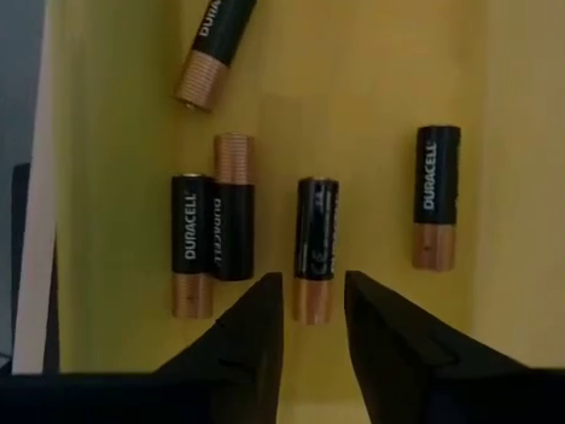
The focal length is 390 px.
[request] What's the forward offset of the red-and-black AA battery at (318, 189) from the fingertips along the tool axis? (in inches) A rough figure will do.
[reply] 1 inch.
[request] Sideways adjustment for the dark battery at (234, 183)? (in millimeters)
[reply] Left: 24 millimeters.
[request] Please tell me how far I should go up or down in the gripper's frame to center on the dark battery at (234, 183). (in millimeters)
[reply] For the arm to point straight at the dark battery at (234, 183), its up/down shift in the gripper's own frame is 24 millimeters up.
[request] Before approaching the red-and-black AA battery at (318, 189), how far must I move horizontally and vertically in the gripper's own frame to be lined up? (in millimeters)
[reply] It's 2 millimeters right and 22 millimeters up in the gripper's frame.
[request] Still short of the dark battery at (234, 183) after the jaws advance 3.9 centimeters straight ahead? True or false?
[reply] False.
